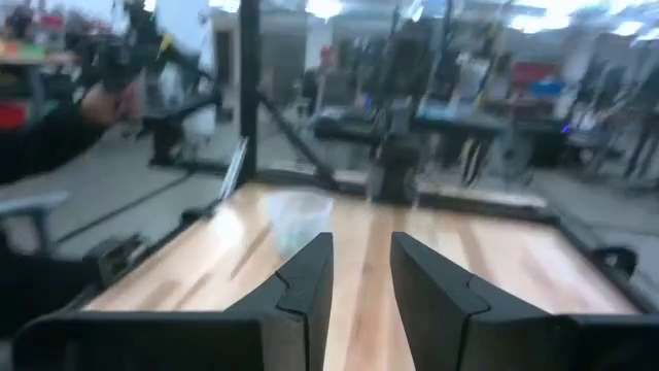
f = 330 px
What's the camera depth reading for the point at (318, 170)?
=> 31.7 inches
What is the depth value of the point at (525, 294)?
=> 19.5 inches
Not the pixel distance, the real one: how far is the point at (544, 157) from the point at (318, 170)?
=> 143.5 inches
